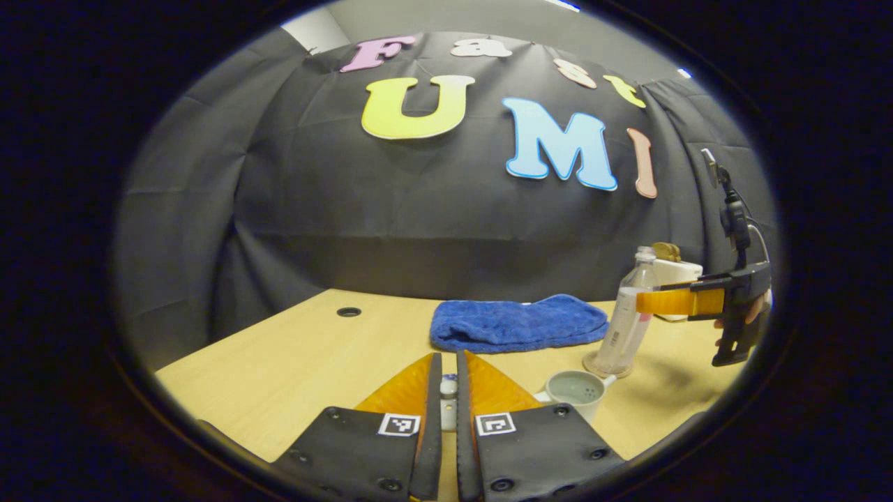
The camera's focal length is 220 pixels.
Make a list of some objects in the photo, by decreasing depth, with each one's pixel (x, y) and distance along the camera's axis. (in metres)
blue letter M: [582, 136], 0.525 m
yellow letter U: [383, 116], 0.523 m
blue towel: [559, 320], 0.394 m

